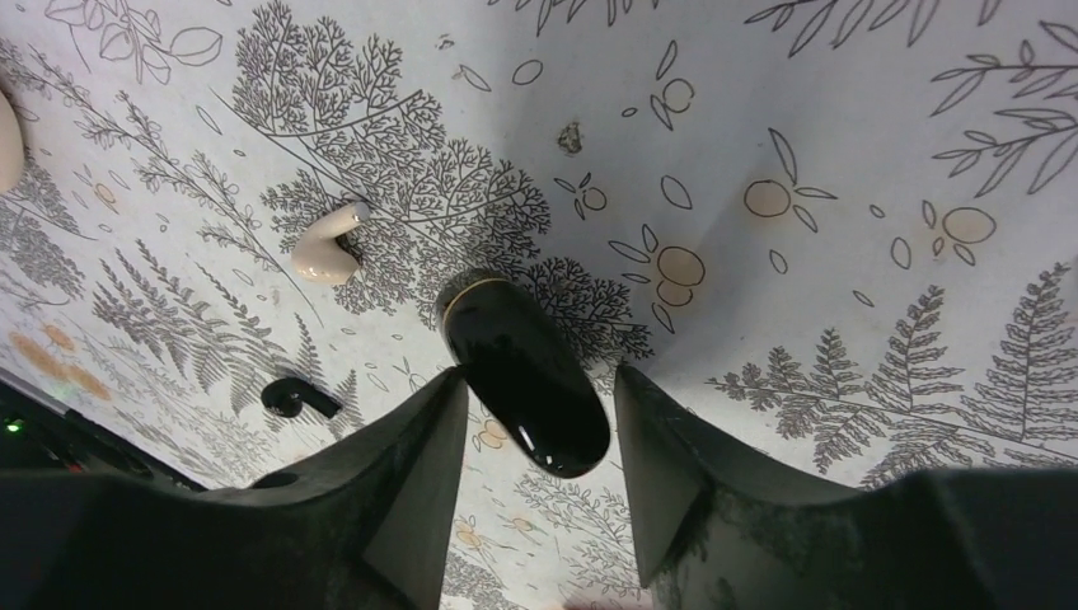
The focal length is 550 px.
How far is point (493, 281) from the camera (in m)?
0.141
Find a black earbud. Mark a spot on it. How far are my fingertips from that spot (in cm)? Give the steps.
Where the fingertips would meet: pixel (541, 379), depth ≈ 14.9 cm
Black earbud: pixel (290, 393), depth ≈ 21.8 cm
Ahead = object depth - fingertip depth = 21.8 - 14.9 = 6.9 cm
Right of the fingertips ≈ -10.0 cm
Down from the fingertips ≈ 1.4 cm
Straight-line distance = sqrt(ahead^2 + right^2 + down^2) = sqrt(6.9^2 + (-10.0)^2 + 1.4^2) = 12.2 cm
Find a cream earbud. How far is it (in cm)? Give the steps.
Pixel: (323, 263)
Edges: (322, 282), (334, 211)
Apparent size = sqrt((334 - 322)^2 + (282 - 211)^2) = 72 px
Physical size ≈ 2.1 cm
Distance = focal length * physical size / apparent size = 550 * 2.1 / 72 = 16.0 cm
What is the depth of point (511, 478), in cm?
20.6
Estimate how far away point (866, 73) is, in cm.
8.8
